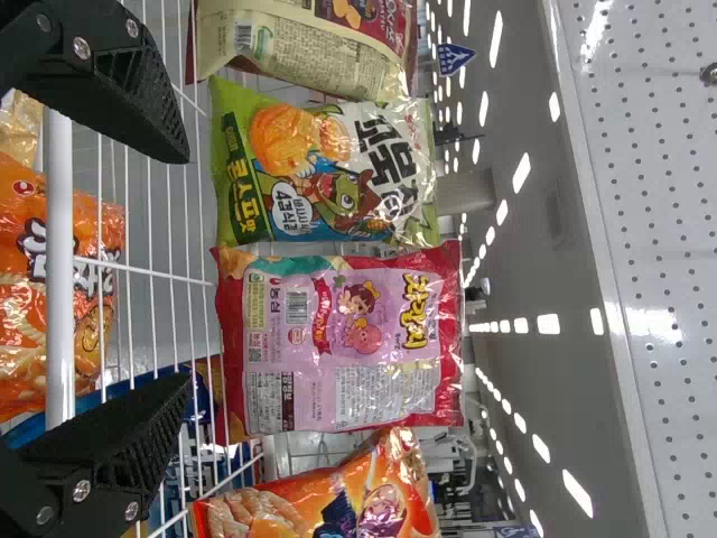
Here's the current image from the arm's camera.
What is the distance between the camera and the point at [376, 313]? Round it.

Close to 39 centimeters.

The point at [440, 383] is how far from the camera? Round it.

Depth: 41 centimeters.

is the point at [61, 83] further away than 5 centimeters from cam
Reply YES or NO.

YES.

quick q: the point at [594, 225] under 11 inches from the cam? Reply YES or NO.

NO.

